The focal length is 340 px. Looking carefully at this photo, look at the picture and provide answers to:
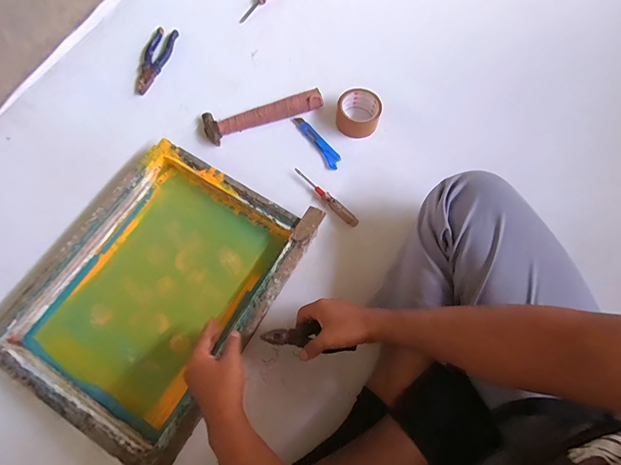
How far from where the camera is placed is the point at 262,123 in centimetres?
73.0

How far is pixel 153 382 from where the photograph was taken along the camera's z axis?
55.3 centimetres

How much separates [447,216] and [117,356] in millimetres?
570

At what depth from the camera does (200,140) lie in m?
0.721

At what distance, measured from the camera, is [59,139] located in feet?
2.348

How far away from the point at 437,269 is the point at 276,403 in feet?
1.083

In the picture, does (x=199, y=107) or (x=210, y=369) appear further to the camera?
(x=199, y=107)

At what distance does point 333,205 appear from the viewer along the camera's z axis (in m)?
0.665

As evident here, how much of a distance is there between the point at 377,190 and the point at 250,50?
460 millimetres

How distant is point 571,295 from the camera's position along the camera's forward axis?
44.6cm

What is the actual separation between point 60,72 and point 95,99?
118 mm

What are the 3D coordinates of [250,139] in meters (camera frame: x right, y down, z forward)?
(-0.126, -0.197, 0.721)

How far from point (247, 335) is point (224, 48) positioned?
66.2 cm

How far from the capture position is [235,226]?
65.8 centimetres

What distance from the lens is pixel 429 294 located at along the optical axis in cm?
50.1

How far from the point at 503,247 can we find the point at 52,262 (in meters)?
0.712

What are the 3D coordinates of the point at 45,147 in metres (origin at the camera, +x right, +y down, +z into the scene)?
(-0.553, -0.178, 0.711)

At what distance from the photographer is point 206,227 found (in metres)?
0.651

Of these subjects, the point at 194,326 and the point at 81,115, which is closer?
the point at 194,326

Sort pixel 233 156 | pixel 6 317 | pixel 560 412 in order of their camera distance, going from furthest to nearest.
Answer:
1. pixel 233 156
2. pixel 6 317
3. pixel 560 412

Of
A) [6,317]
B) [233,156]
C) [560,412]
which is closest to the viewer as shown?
[560,412]

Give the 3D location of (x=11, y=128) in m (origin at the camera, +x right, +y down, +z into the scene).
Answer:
(-0.629, -0.219, 0.717)
